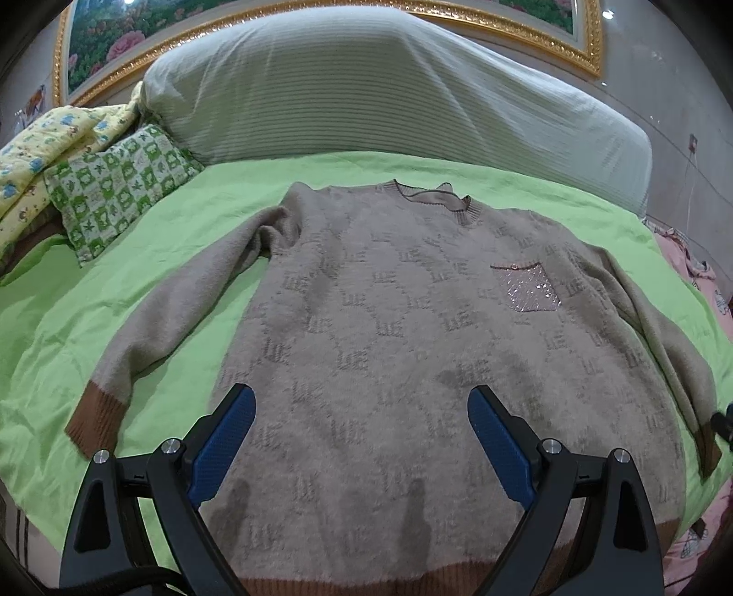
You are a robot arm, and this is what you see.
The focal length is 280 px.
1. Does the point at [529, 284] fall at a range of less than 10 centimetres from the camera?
Nope.
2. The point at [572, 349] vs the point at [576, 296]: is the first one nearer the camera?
Yep.
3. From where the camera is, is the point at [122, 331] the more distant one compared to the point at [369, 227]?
Nope.
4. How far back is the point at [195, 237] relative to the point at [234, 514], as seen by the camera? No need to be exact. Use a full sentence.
Compared with the point at [234, 514], the point at [195, 237] is farther from the lens by 26 centimetres.
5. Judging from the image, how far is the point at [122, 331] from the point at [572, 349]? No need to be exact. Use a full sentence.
The distance of the point at [122, 331] from the point at [572, 349] is about 47 centimetres.
